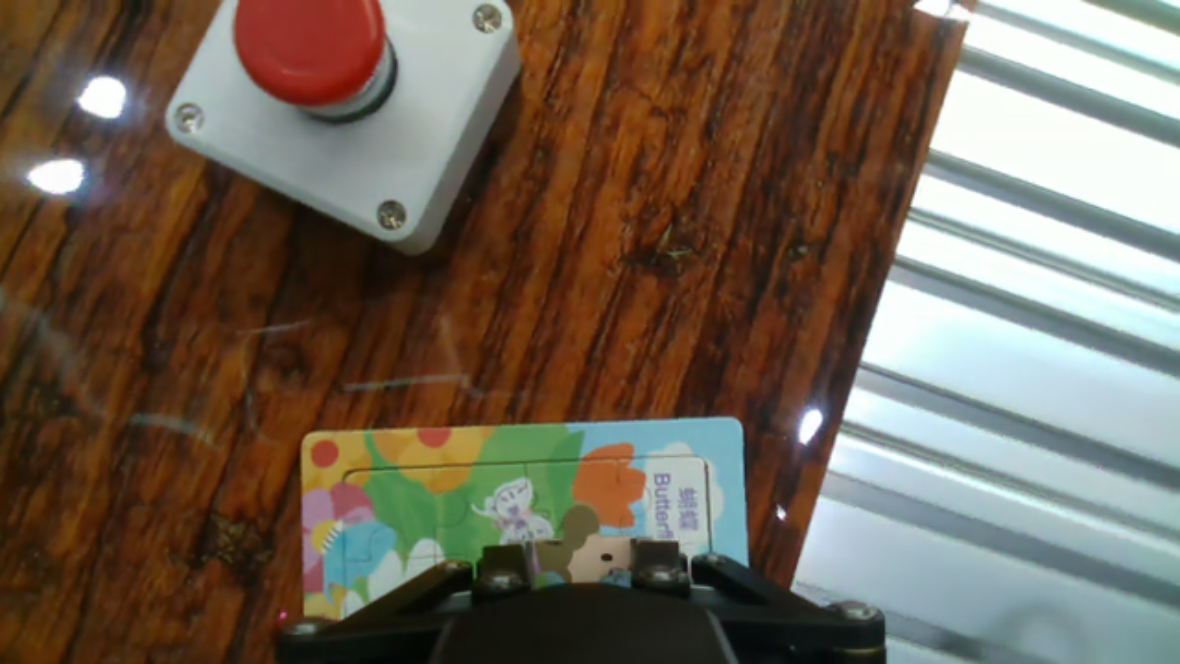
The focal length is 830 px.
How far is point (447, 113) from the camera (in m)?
0.24
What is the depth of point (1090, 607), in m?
0.30
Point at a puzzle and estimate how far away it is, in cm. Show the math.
Position in the image: (419, 495)
Edge pixels: (303, 525), (744, 510)
Size in pixels = √((744 - 303)² + (525 - 510)²) = 441 px
Physical size ≈ 14.8 cm
Distance from the camera = focal length · physical size / size in pixels = 830 · 14.8 / 441 = 27.9 cm
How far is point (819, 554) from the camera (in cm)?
29.5
